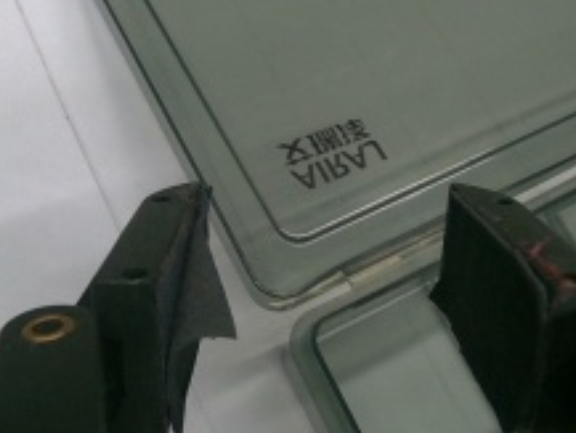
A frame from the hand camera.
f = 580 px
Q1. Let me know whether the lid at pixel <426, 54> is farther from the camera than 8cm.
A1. yep

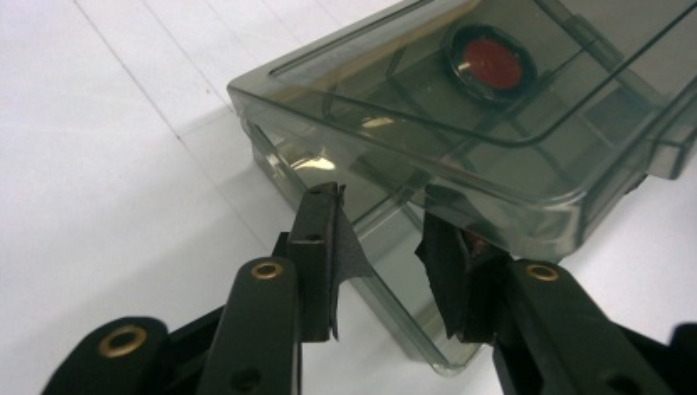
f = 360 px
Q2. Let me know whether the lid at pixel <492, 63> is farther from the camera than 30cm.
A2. nope

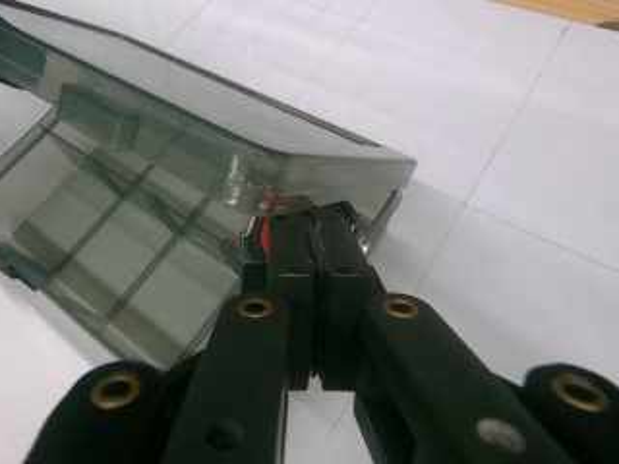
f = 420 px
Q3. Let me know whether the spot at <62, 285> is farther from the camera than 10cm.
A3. yep

